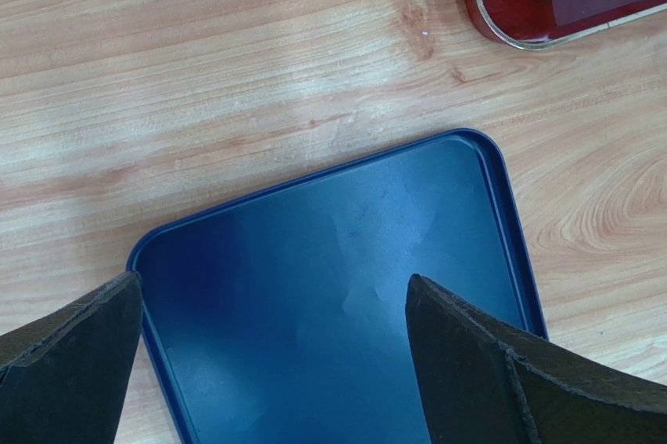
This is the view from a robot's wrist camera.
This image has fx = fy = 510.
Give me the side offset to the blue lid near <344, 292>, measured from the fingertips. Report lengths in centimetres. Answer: right by 3.4
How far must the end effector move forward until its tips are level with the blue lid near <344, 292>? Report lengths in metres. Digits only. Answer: 0.055
